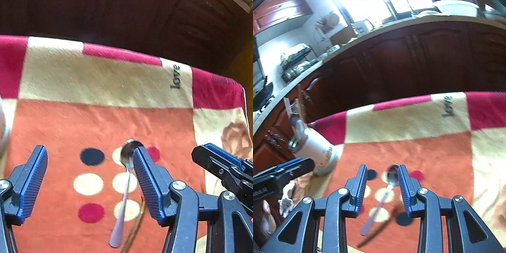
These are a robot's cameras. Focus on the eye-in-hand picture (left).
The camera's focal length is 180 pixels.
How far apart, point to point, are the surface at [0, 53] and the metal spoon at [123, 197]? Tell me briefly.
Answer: Approximately 29.6 cm.
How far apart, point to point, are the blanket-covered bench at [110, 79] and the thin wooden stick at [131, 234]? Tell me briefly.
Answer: Approximately 25.1 cm.
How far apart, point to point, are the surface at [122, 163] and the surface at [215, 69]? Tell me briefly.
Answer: Approximately 123.4 cm.
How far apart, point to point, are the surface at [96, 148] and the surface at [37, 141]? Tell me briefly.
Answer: Approximately 8.8 cm.
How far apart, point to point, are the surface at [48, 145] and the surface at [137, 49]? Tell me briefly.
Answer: Approximately 99.2 cm.
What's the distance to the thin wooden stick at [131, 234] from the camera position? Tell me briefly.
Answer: It's roughly 22.5 cm from the lens.
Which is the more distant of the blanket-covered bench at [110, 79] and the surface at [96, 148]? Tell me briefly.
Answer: The farther one is the blanket-covered bench at [110, 79].
